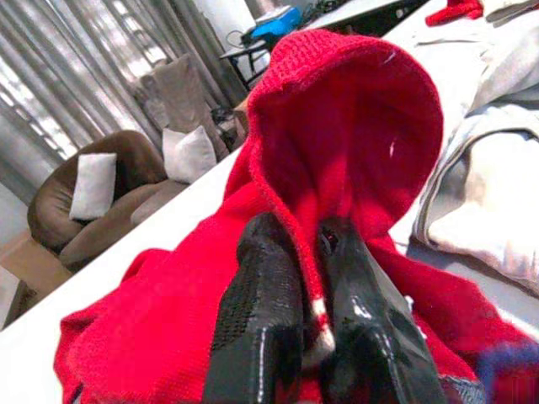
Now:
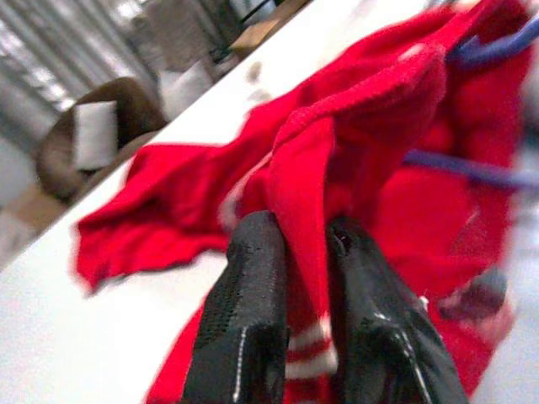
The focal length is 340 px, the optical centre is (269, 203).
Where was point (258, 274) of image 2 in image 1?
on the gripper
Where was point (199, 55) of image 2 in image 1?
[203, 118]
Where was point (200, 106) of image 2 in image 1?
[200, 184]
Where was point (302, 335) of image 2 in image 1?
on the gripper
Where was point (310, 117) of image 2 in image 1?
moved
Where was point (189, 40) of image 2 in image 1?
[194, 104]
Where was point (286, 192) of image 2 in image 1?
moved
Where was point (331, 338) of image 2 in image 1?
on the gripper
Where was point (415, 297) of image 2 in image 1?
on the gripper
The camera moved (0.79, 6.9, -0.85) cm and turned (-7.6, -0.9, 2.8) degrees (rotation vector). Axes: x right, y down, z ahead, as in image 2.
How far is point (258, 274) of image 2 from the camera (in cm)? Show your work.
In image 1: it moves with the camera, so can't triangulate
Depth ≈ 6.5 cm
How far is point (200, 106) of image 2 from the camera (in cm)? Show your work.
In image 1: (200, 184)
Lens distortion: small
Without the rotation = (200, 184) rotated by (7.6, 0.9, -2.8) degrees = (203, 142)
Disparity in y = 142 − 106 = 36 px
Pixels from centre = 142 − 203 = -61 px
Depth = (focal length × move down − pixels from centre × move ahead) ÷ disparity = (340 × 6.9 − (-61) × (-0.85)) ÷ 36 = (2346 − 51.85) ÷ 36 = 2294.15 ÷ 36 = 63.7 cm
